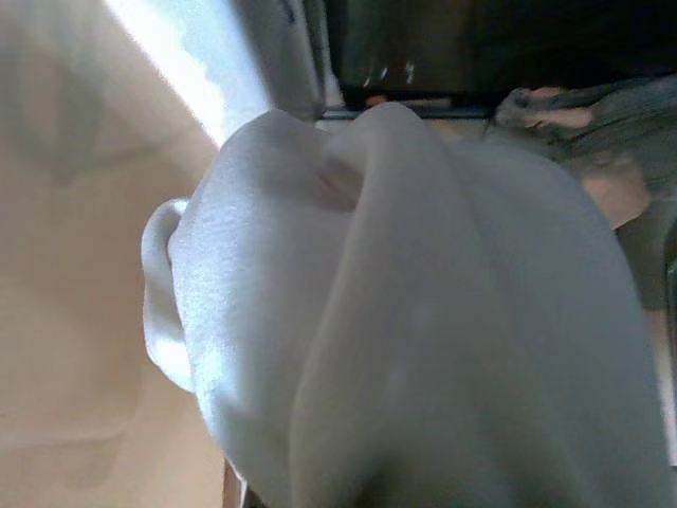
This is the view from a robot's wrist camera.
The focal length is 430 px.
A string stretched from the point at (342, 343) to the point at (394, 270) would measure 1.4cm.
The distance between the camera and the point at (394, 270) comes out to 7.1cm.
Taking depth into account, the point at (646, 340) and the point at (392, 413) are 5.1cm apart.
